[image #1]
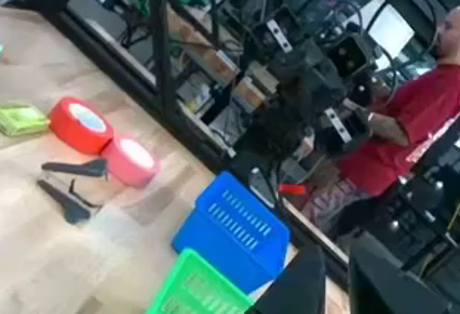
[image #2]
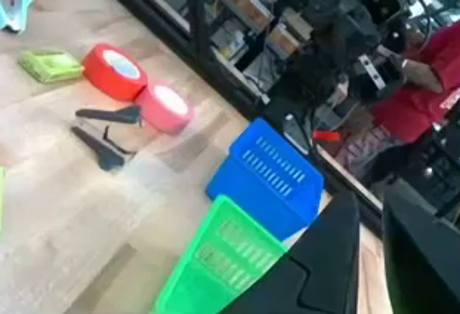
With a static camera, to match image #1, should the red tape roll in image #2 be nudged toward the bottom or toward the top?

toward the bottom

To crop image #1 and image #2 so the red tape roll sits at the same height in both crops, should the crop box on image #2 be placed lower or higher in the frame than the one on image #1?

higher

